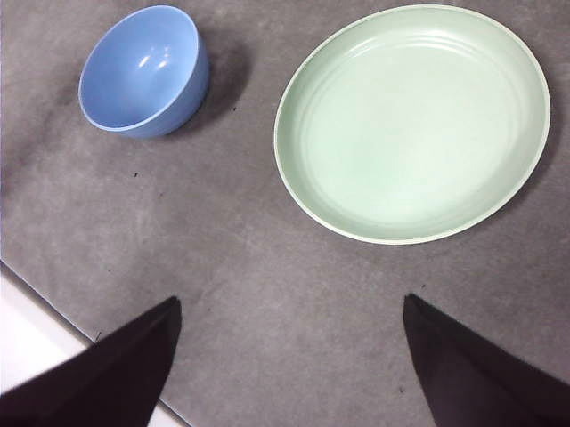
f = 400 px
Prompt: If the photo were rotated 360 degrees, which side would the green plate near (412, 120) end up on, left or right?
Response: right

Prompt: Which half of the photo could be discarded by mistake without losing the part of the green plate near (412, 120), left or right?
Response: left

